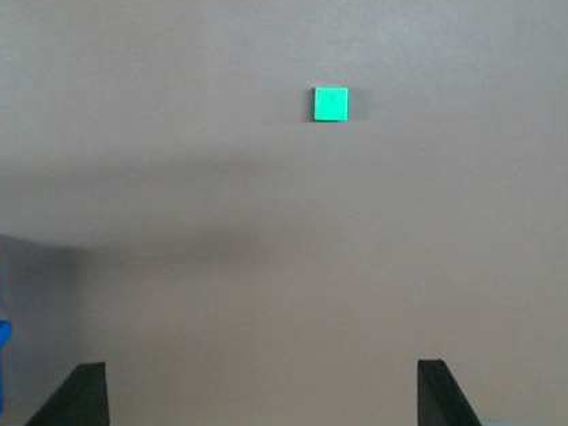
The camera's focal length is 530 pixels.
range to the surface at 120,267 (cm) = 64.9
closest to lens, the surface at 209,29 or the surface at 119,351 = surface at 209,29
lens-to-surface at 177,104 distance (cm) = 59.8
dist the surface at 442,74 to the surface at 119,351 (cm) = 51.6
